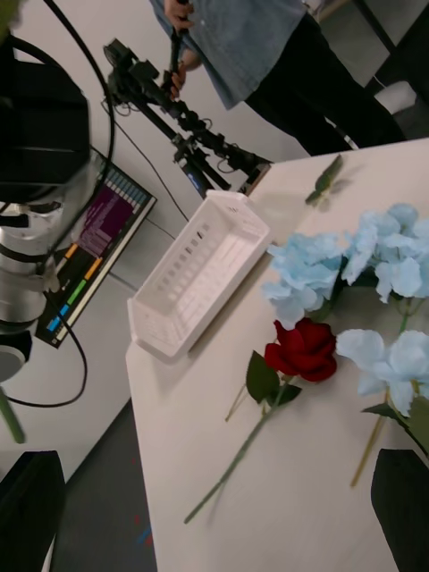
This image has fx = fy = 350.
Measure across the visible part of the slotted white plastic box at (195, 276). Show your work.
Real size ≈ 35.8 cm
Edges: (144, 348), (250, 202)
Size in the image = √((250 - 144)² + (348 - 202)²) = 180 px
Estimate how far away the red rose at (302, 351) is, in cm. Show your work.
Real size ≈ 6.7 cm
Edges: (296, 374), (311, 321)
Size in the image = √((311 - 296)² + (374 - 321)²) = 55 px
Depth = focal length × real size / size in the image = 350 × 6.7 / 55 = 42.6 cm
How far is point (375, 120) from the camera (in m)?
1.39
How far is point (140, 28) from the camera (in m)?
2.02
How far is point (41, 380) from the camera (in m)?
2.45
